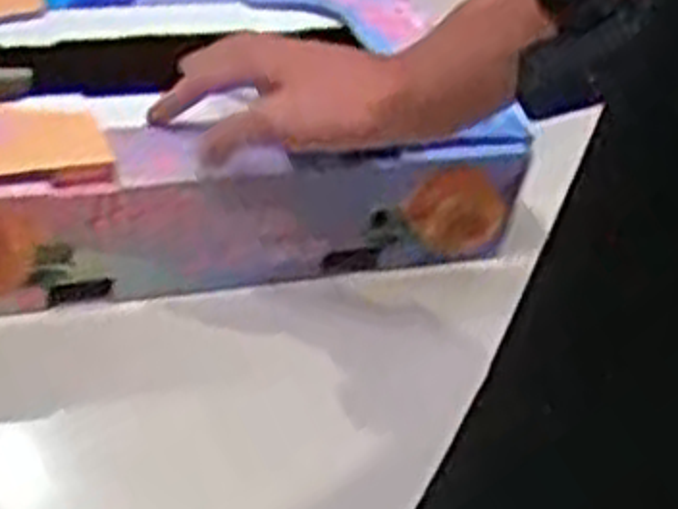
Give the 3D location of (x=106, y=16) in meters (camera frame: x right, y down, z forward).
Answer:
(-0.157, -0.161, 0.860)

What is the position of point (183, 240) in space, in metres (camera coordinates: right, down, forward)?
(-0.091, -0.009, 0.749)

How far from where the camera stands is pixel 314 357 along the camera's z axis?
29.06 inches

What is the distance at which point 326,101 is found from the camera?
67.0 cm

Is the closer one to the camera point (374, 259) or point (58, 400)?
point (58, 400)

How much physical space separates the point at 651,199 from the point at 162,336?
410 mm

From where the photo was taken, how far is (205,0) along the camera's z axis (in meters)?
0.895

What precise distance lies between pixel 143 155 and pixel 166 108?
0.142 feet

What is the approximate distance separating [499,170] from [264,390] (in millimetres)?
213

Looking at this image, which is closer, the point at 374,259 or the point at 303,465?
the point at 303,465

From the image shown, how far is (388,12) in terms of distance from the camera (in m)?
0.918

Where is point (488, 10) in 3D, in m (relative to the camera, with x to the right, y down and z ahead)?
(0.072, -0.117, 0.627)

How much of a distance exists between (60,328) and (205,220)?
4.13 inches

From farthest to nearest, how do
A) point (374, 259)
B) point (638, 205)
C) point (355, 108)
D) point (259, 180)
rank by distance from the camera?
1. point (374, 259)
2. point (259, 180)
3. point (355, 108)
4. point (638, 205)

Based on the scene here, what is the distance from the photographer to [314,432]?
70.3cm

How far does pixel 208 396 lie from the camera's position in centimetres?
70.9

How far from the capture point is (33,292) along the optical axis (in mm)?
736

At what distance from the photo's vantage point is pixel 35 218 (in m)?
0.703

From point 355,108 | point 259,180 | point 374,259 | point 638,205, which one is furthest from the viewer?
point 374,259

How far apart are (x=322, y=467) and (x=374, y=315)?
0.394 feet

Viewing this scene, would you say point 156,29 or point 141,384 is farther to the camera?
point 156,29

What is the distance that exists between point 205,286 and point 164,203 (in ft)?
0.237

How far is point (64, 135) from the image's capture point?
2.396 feet
